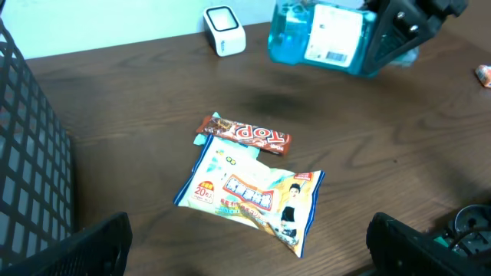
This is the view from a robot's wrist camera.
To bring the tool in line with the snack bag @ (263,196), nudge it right.
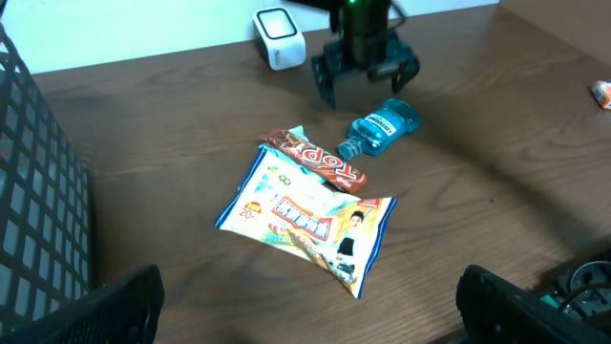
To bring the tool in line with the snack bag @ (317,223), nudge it right.
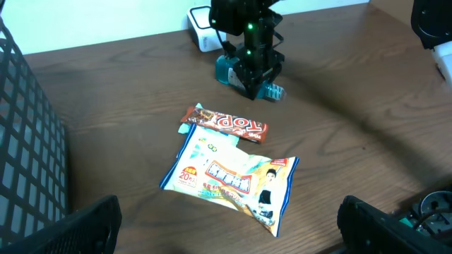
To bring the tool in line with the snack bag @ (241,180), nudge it right.
